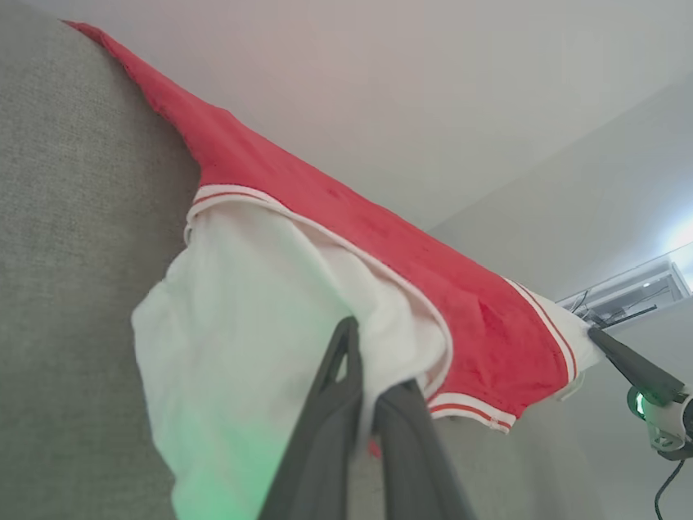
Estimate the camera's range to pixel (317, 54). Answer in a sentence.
In camera coordinates, pixel (317, 54) has a depth of 16.5 in.
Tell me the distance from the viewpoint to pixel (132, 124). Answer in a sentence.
The scene depth at pixel (132, 124) is 9.6 in.
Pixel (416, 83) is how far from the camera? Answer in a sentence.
The z-distance from the camera to pixel (416, 83) is 18.8 in.
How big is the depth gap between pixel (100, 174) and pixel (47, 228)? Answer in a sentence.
The front-to-back separation from pixel (47, 228) back to pixel (100, 174) is 1.3 in.
